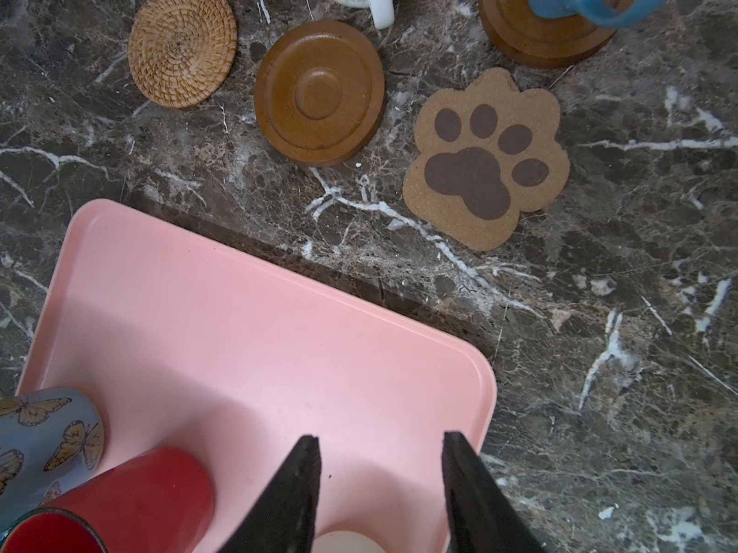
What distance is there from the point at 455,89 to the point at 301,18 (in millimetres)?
145

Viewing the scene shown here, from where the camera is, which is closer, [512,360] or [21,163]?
[512,360]

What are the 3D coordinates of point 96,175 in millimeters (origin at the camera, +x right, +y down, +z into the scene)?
(-252, -88, 298)

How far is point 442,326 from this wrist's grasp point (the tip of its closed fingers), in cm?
15.0

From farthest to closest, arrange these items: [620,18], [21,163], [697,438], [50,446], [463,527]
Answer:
[21,163] → [50,446] → [697,438] → [620,18] → [463,527]

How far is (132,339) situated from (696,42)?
0.491 meters

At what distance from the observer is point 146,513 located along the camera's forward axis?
0.690ft

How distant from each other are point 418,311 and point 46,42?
43.3 centimetres

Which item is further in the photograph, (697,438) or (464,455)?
(697,438)

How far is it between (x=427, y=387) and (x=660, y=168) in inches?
8.73

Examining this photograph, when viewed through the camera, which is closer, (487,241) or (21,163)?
(487,241)

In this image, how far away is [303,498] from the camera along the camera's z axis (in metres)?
0.077

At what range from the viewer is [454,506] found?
3.18 inches

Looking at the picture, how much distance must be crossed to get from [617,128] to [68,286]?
18.52 inches

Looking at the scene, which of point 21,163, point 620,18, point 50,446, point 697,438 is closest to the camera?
point 620,18

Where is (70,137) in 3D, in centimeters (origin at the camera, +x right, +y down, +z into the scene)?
(-28.2, -12.4, 30.6)

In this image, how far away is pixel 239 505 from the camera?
258mm

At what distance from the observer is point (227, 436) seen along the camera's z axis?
261mm

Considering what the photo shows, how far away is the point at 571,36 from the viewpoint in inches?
8.45

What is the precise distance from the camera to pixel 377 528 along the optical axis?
0.770ft

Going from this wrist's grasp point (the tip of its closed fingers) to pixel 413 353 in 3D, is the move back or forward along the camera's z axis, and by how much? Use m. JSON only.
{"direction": "forward", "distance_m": 0.139}

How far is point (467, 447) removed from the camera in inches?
3.30

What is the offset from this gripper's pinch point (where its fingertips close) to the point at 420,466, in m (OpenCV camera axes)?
(0.036, 0.082, 0.135)

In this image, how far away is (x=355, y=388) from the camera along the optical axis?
24.2cm

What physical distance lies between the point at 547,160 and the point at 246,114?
24.6cm

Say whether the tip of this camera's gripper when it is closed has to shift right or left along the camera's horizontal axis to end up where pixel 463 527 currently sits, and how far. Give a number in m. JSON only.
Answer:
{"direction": "right", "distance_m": 0.020}

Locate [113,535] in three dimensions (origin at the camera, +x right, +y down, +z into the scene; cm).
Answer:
(-14.9, 14.1, 18.8)
